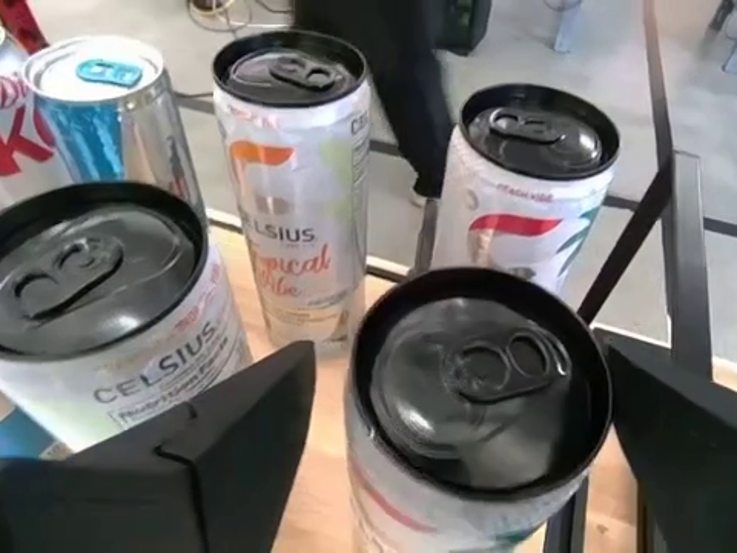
Distance from camera to the point at (x=725, y=106) minus distance to the point at (x=6, y=424): what is it?
1.95 m.
The point at (x=601, y=229) and the point at (x=203, y=155): distance?
1.44 m.
Is the camera more than 2 m away from the point at (x=601, y=229)?
No.
Report the depth value at the point at (x=571, y=46).
2.51 m.
